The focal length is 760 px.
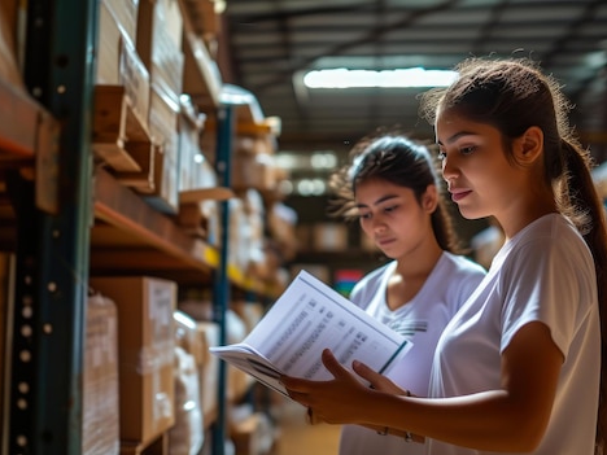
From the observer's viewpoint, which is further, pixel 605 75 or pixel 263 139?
pixel 605 75

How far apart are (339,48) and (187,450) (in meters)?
5.13

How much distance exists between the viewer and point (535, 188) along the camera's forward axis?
128cm

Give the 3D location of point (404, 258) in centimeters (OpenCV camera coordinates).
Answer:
(27, 8, 206)

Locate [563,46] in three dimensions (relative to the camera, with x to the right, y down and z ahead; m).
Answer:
(2.37, -1.66, 6.88)

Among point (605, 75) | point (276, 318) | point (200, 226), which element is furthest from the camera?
point (605, 75)

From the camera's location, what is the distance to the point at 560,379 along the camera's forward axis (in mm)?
1194

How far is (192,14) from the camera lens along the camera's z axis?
2703mm

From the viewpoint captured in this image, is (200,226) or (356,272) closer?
(200,226)

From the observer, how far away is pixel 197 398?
2660 millimetres

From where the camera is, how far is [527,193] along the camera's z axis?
1275 millimetres

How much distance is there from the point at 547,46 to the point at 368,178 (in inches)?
216

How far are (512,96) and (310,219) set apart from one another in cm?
1011

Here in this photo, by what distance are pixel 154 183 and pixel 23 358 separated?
0.71 meters

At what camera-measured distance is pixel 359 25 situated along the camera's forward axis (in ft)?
21.4

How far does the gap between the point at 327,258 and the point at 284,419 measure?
246 centimetres

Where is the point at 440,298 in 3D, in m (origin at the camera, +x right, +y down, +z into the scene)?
(0.34, 0.18, 1.88)

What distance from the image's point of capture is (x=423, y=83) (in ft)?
25.5

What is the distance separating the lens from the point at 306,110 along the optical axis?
885 cm

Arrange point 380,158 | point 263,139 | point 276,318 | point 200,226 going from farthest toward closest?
point 263,139 > point 200,226 > point 380,158 > point 276,318

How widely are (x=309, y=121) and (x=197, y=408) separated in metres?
6.93

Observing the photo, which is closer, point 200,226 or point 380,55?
point 200,226

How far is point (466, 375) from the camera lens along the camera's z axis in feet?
4.06
